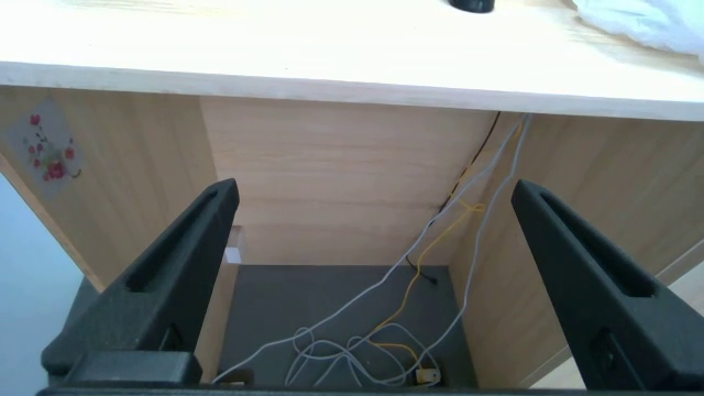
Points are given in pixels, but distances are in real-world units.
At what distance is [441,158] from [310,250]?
19.84 inches

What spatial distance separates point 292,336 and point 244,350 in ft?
0.444

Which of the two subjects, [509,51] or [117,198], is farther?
[117,198]

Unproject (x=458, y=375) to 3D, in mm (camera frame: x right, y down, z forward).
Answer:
(302, 486, 1050)

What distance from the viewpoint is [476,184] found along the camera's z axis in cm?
99.1

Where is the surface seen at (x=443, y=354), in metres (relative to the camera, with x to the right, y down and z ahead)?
(0.269, 0.439, 1.081)

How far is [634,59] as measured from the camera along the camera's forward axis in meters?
0.329

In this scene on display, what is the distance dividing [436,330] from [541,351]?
1.249 feet

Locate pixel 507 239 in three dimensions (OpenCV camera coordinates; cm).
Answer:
(38.3, 8.5, 90.7)

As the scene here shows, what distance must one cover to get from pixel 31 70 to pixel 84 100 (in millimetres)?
219

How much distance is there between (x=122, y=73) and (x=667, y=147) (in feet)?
2.144

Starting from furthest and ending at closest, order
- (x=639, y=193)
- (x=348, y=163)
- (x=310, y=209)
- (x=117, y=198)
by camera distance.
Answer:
1. (x=310, y=209)
2. (x=348, y=163)
3. (x=639, y=193)
4. (x=117, y=198)

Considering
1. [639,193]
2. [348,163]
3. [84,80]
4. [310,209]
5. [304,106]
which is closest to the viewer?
[84,80]

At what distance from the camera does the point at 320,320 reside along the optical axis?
3.653ft

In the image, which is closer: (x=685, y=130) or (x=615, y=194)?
(x=685, y=130)

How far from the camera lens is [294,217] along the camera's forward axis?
1.065 metres

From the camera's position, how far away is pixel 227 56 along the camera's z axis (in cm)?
25.3

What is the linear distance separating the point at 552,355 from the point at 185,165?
82.1 cm

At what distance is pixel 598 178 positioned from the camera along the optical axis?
0.635 m

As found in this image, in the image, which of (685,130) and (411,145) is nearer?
(685,130)

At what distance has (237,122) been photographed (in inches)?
32.82

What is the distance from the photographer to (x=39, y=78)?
0.763 feet

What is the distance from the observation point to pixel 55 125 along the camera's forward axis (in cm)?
37.2
